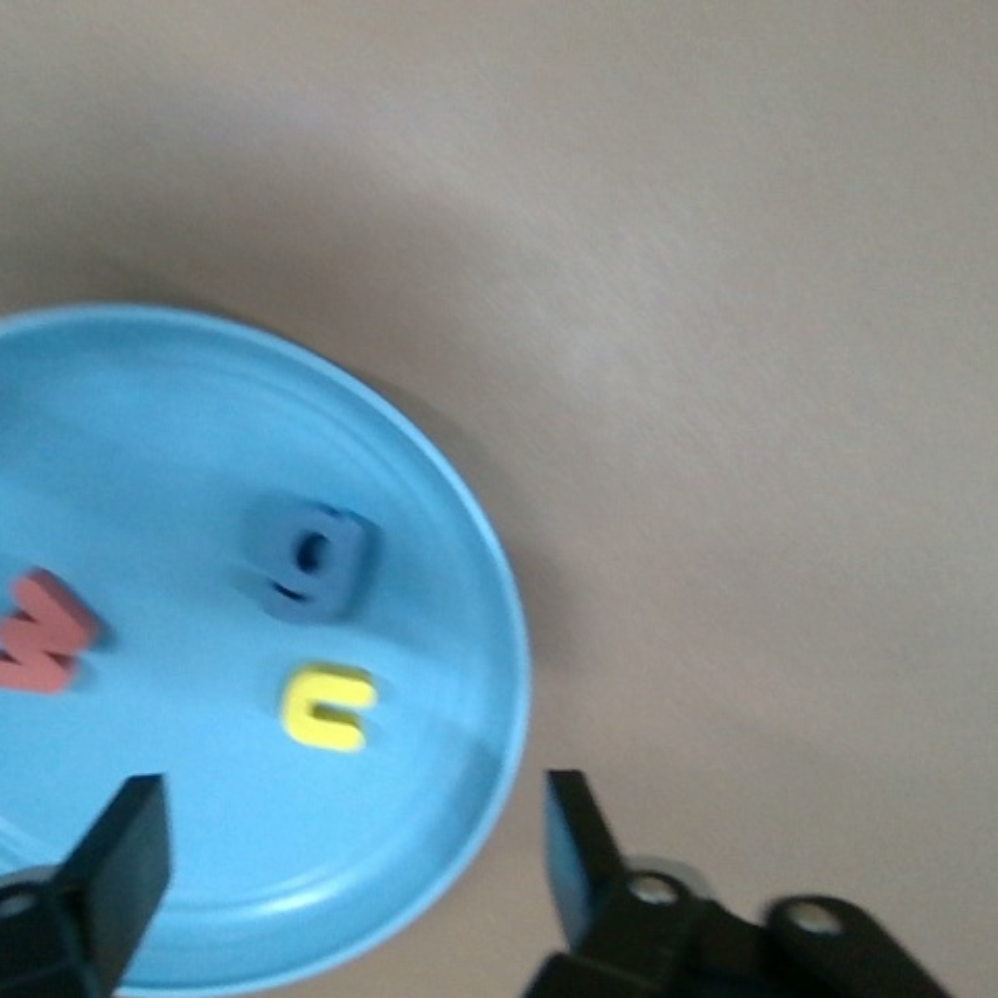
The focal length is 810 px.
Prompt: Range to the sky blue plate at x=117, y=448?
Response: Approx. 20.7 centimeters.

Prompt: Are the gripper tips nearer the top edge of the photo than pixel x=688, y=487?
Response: No.

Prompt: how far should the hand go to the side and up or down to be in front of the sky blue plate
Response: Left: 6.4 centimeters / up: 6.8 centimeters.

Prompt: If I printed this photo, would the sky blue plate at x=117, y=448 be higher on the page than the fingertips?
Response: Yes.

